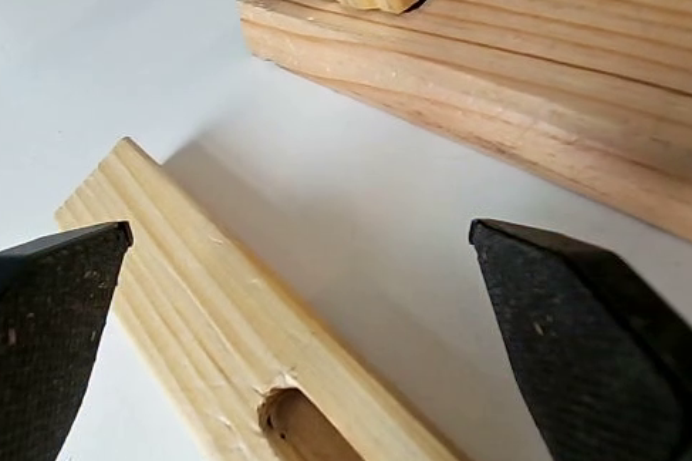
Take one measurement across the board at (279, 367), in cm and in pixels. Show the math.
Real size ≈ 3.5 cm
Edges: (203, 446), (321, 325)
Size in pixels = √((321 - 203)² + (446 - 325)²) = 169 px
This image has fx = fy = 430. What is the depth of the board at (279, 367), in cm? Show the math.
Depth = focal length × real size / size in pixels = 430 × 3.5 / 169 = 8.9 cm
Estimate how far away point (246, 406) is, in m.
0.09
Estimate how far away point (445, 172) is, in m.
0.13
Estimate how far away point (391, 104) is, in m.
0.15
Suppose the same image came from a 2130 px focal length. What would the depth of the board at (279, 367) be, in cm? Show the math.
Depth = focal length × real size / size in pixels = 2130 × 3.5 / 169 = 44.1 cm
